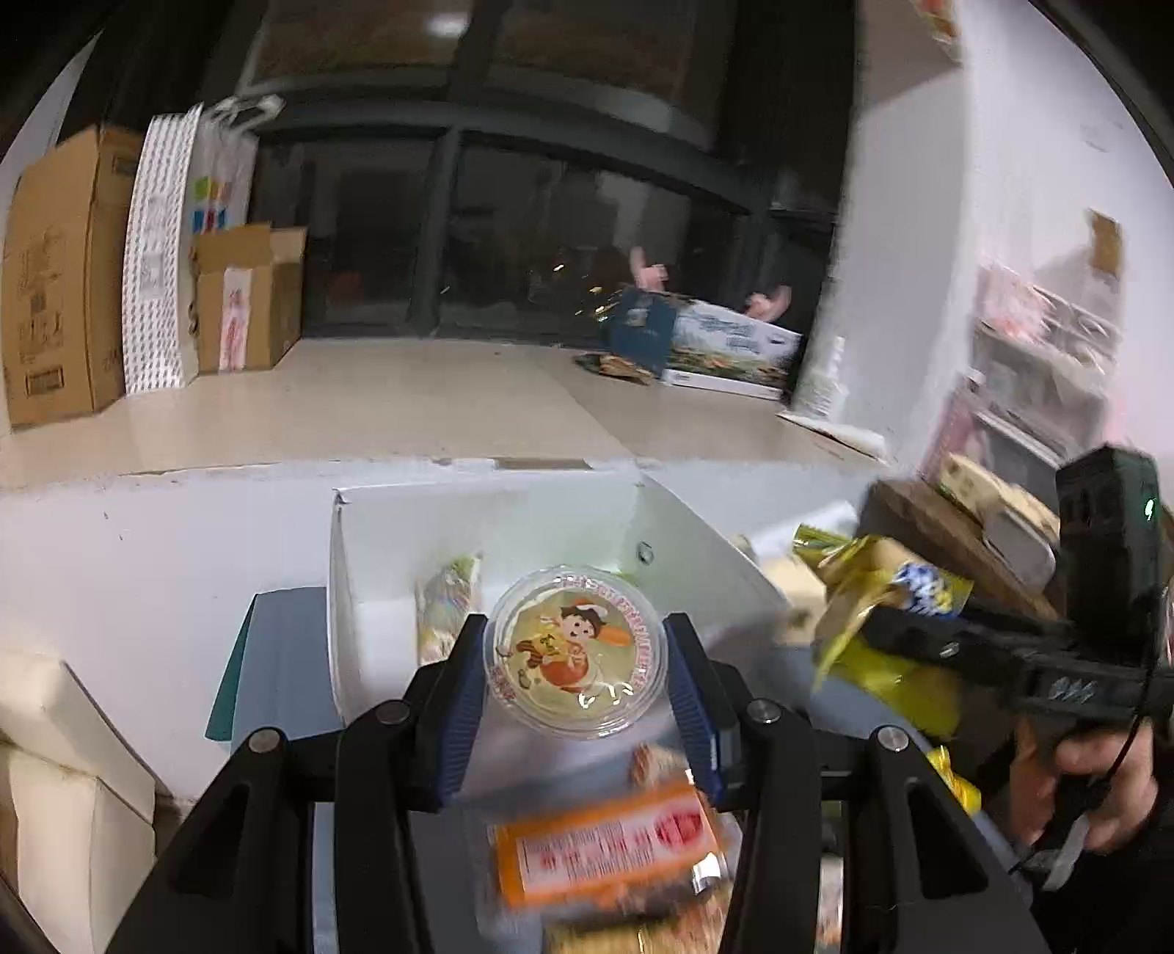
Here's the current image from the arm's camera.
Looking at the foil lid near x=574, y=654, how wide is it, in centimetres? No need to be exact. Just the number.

5

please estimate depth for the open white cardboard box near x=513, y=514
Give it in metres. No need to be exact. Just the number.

0.40

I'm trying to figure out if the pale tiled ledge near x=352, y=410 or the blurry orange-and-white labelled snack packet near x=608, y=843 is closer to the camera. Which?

blurry orange-and-white labelled snack packet

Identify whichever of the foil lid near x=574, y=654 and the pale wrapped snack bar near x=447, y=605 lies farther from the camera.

pale wrapped snack bar

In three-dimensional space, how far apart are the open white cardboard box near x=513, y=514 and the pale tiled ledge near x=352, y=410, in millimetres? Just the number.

214

